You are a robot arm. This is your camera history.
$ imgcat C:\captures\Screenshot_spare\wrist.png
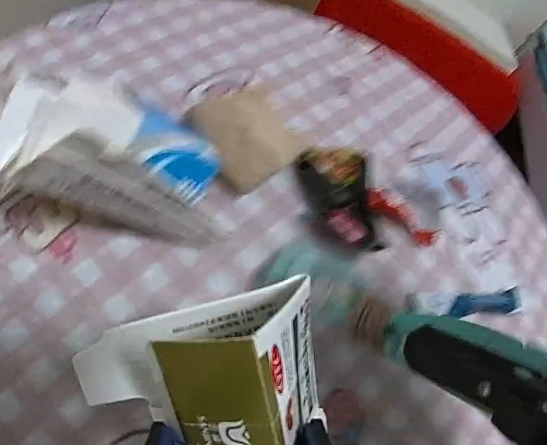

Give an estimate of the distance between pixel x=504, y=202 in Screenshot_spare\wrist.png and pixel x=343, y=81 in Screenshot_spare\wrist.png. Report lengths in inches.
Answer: Somewhere around 6.6 in.
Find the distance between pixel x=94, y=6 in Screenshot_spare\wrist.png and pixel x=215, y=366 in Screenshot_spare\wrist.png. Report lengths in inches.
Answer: Roughly 12.4 in in a straight line.
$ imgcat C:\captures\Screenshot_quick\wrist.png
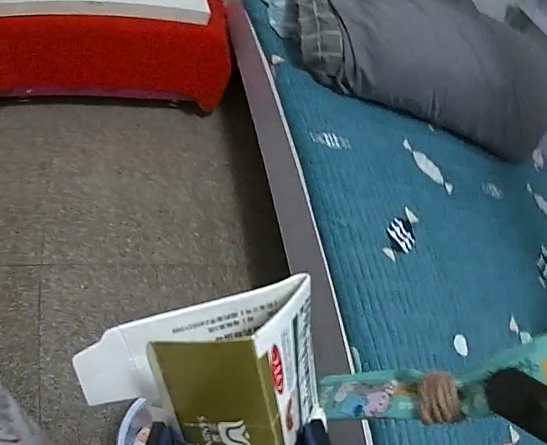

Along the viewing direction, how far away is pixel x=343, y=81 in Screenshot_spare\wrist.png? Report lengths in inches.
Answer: About 13.3 in.
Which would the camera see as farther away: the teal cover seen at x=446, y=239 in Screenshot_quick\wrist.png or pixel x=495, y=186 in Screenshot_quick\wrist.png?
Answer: It would be pixel x=495, y=186 in Screenshot_quick\wrist.png.
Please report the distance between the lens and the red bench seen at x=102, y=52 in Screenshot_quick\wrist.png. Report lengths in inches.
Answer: It's 45.9 in away.
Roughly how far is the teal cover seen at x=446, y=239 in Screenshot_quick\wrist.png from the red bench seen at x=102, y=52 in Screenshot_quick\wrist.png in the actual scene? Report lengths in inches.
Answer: The distance is about 41.3 in.
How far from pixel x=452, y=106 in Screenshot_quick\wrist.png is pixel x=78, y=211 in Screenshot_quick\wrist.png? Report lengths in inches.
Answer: Just about 41.6 in.
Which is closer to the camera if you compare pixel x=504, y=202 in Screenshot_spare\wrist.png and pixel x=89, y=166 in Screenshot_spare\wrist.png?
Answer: The closer one is pixel x=89, y=166 in Screenshot_spare\wrist.png.
